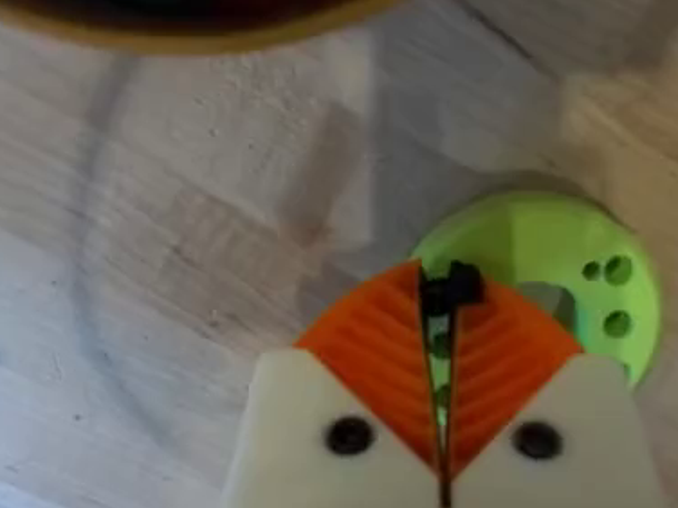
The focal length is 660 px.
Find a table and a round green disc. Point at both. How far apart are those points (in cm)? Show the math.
Table: pixel (62, 325), depth ≈ 21.9 cm
Round green disc: pixel (574, 280), depth ≈ 21.6 cm
Gap across the image ≈ 17.0 cm
Depth gap = 21.9 - 21.6 = 0.3 cm
Distance = √(gap across the image² + depth gap²) = √(17.0² + 0.3²) = 17.0 cm
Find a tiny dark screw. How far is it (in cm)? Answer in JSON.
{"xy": [458, 289], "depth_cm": 18.6}
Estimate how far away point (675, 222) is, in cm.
22.6
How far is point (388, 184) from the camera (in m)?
0.214
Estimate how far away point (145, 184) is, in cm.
20.7
